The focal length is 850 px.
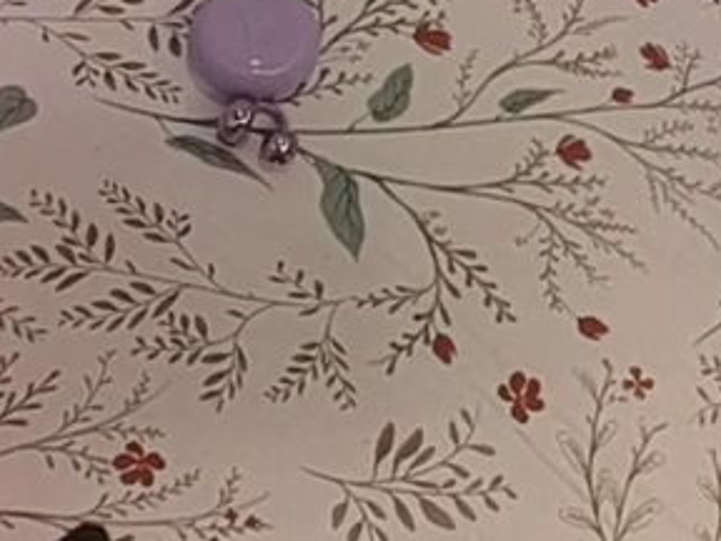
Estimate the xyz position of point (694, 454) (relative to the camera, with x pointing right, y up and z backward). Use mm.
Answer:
(118, -69, -289)

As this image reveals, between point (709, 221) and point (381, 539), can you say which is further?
point (709, 221)

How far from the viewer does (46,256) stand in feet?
0.898

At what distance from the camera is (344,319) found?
0.286m

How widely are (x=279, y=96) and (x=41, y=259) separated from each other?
0.343 ft

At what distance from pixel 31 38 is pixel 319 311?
0.498 feet

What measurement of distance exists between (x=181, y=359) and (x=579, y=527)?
0.461 ft

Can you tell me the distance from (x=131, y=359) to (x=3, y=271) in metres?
0.053

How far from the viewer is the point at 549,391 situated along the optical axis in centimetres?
28.9

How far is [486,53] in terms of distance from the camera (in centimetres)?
34.2

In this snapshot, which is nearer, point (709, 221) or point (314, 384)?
point (314, 384)

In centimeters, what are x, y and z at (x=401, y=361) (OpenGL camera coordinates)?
(1.3, -3.0, -28.4)

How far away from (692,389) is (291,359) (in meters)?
0.146

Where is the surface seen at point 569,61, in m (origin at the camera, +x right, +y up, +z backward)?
(0.089, 0.089, -0.349)

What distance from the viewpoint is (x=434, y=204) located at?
1.017 feet

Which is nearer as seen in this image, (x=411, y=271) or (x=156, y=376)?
(x=156, y=376)

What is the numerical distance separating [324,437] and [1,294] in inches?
4.50

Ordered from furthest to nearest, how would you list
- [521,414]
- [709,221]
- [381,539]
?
[709,221]
[521,414]
[381,539]

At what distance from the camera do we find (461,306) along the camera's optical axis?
0.969 ft

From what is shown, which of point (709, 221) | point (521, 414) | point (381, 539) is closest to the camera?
point (381, 539)

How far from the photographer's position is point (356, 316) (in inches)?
11.30

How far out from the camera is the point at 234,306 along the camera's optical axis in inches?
11.05

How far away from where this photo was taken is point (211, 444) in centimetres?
26.1
